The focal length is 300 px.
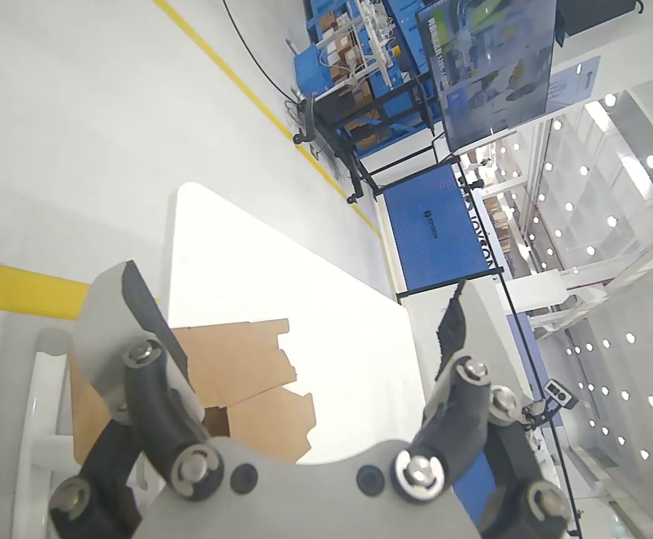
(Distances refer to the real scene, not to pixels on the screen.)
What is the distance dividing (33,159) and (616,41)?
13.678 ft

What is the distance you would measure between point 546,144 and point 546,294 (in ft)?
8.636

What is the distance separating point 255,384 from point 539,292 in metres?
5.765

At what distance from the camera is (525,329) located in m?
3.254

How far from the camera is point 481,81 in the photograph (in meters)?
2.180

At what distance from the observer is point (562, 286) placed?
482.5 centimetres

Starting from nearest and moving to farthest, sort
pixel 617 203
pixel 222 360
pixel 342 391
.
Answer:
pixel 222 360 → pixel 342 391 → pixel 617 203

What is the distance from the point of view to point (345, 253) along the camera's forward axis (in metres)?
2.539

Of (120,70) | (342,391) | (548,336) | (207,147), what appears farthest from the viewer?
(548,336)

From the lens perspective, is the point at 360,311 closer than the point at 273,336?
No

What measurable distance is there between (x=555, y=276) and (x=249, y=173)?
5357 millimetres

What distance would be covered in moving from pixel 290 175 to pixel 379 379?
1660 mm

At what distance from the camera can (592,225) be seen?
5.081 meters

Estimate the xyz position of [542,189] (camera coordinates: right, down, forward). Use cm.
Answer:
(419.2, -155.7, 581.2)

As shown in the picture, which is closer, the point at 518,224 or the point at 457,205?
the point at 457,205

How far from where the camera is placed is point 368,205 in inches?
146.40

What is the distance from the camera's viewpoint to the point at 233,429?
0.805ft

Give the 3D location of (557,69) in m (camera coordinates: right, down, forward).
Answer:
(2.179, -1.887, 2.728)

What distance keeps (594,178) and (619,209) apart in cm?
60.5

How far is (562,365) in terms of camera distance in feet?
20.127

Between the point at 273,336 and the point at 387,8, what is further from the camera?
the point at 387,8

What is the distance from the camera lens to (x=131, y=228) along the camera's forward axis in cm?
88.3

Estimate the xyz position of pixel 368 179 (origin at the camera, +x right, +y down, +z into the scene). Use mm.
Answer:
(557, -1186, 3939)
